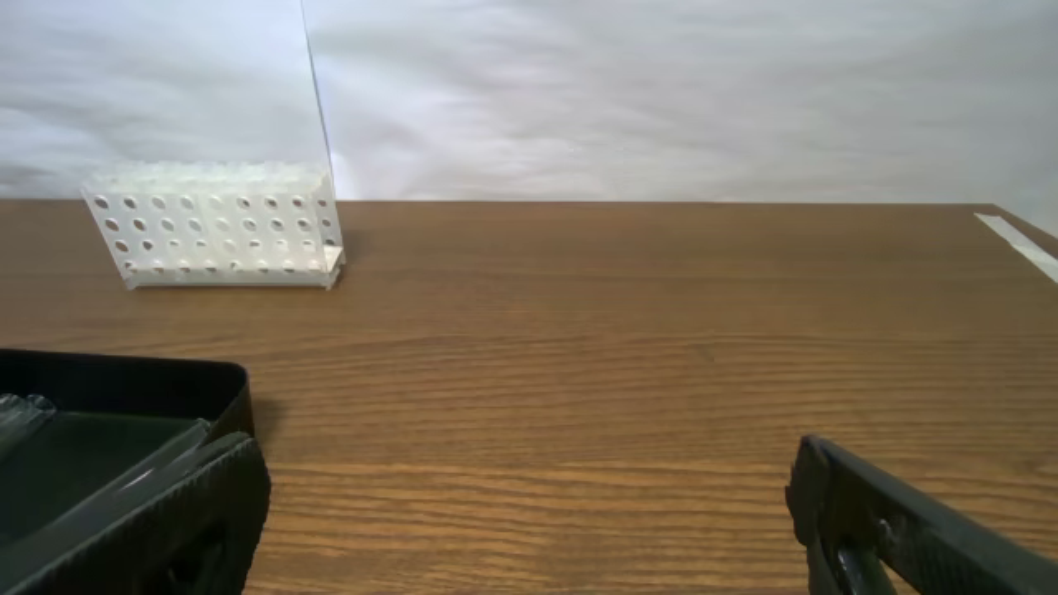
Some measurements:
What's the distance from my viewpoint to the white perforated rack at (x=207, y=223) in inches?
17.6
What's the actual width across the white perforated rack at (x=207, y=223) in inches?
4.0
